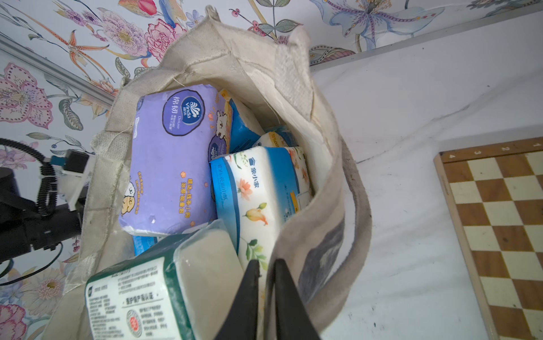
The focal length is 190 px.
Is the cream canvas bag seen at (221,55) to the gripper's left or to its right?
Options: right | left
left

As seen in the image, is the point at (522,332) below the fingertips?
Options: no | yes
yes

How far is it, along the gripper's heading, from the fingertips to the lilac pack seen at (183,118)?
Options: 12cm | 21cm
12cm

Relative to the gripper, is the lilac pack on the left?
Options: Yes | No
Yes

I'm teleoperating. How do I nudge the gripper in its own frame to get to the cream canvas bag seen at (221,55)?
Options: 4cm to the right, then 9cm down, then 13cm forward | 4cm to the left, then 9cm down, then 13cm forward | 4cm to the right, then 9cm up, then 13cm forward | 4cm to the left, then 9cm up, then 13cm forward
4cm to the left, then 9cm up, then 13cm forward

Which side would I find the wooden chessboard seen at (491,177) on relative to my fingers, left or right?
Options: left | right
right

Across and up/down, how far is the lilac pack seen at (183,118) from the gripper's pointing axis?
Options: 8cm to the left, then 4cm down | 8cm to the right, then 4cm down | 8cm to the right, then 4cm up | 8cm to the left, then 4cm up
8cm to the left, then 4cm up

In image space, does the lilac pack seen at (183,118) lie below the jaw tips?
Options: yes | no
no

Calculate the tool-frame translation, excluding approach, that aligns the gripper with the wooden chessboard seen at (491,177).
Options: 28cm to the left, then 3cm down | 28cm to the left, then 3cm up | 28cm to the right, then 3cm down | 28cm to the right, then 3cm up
28cm to the right, then 3cm down

